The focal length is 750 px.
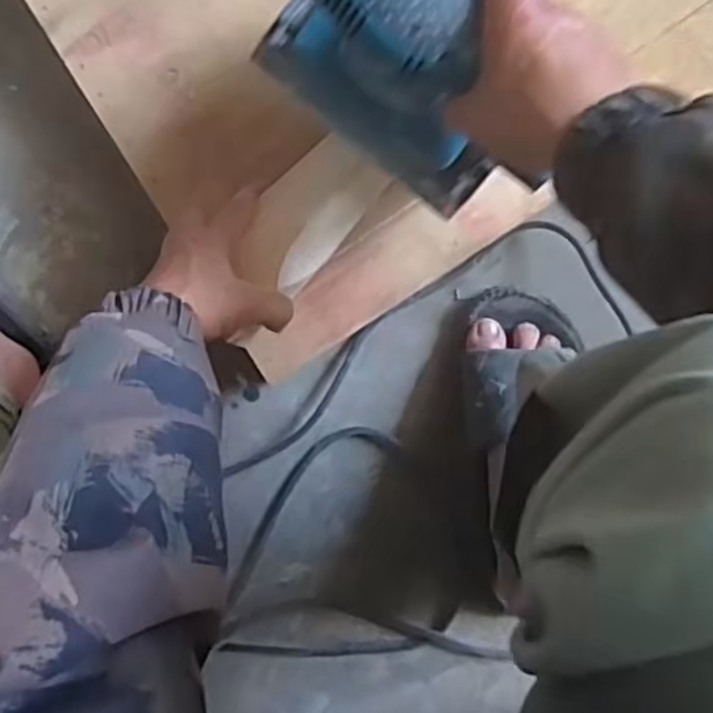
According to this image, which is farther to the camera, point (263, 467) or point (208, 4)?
point (263, 467)

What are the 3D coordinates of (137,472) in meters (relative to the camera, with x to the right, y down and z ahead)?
(-0.105, 0.051, 0.354)

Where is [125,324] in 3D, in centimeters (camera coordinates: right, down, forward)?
(-13.3, -2.1, 41.5)

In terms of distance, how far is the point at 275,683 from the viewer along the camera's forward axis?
69.9cm

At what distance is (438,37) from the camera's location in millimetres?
372

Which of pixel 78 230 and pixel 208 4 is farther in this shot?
pixel 78 230

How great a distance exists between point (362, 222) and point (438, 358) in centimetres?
15.1

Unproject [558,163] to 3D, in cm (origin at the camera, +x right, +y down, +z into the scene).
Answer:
(8.8, -8.9, 33.3)

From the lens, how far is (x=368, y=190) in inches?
21.10

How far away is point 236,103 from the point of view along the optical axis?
0.583 metres

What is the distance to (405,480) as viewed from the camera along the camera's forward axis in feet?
2.229

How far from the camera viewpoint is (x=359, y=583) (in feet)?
2.247

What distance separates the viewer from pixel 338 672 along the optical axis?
691 millimetres

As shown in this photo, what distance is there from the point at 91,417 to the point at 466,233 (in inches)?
13.16

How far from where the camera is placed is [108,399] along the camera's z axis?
0.373 m

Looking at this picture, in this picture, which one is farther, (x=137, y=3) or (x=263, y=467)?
(x=263, y=467)

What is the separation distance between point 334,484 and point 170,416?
1.023 ft

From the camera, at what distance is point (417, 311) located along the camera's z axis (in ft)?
2.154

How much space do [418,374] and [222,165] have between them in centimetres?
24.7

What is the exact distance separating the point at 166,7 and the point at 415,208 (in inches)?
10.39

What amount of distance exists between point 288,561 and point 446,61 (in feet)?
1.515
